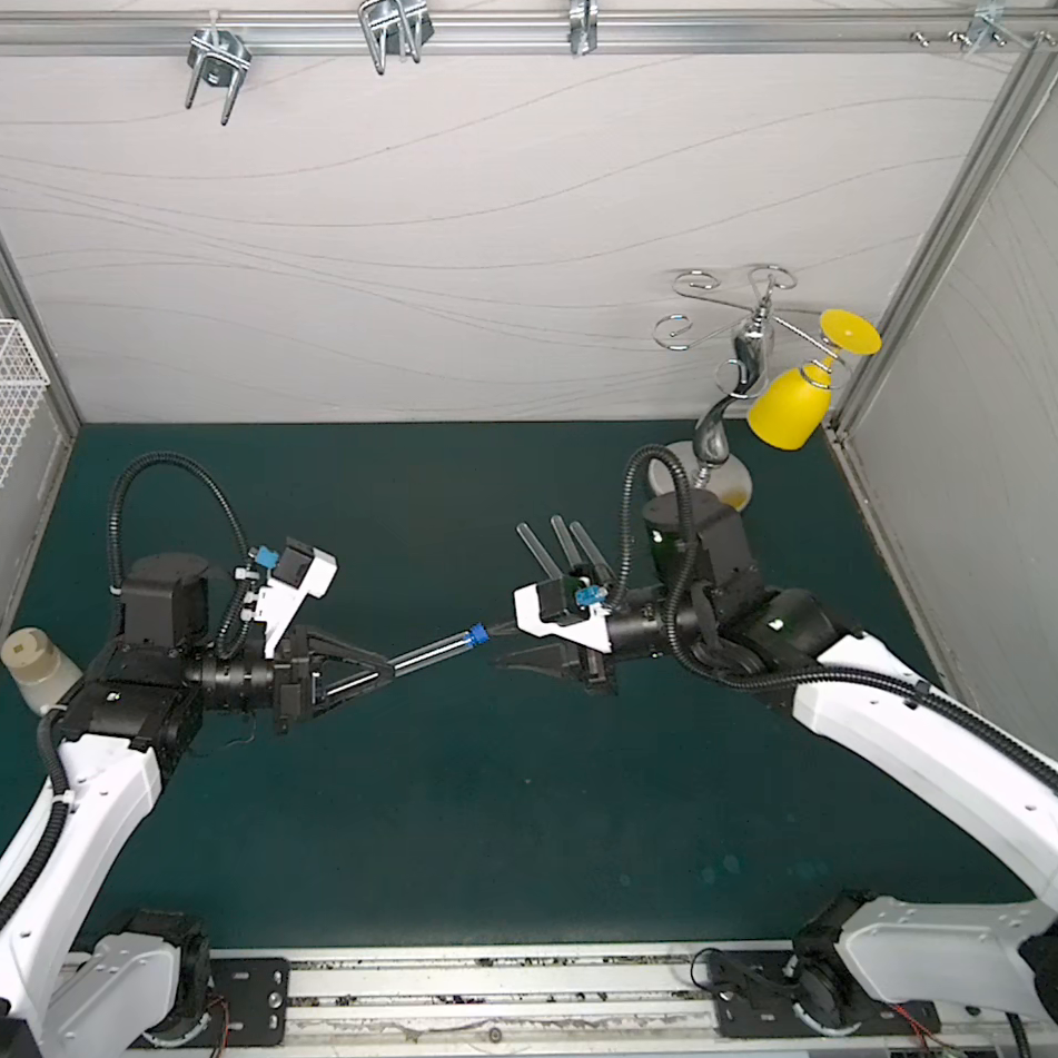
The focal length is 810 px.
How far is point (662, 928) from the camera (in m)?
0.802
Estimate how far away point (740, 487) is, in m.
1.151
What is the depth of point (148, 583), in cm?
60.8
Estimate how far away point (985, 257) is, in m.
0.980
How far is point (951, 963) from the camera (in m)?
0.550
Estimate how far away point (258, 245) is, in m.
1.034
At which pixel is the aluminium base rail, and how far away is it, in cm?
(353, 1009), 75.9 cm
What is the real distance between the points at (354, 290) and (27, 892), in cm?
82.9
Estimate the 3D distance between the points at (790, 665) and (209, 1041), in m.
0.599
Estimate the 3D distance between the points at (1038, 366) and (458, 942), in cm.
86.9
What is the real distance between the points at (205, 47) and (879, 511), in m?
1.072
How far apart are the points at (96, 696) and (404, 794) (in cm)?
40.3
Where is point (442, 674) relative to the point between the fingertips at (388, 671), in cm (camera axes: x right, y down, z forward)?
4.6, 0.4, 0.4
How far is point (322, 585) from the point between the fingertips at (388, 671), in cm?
10.0
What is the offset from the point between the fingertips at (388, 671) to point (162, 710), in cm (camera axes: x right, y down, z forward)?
-15.3, 0.1, -12.3
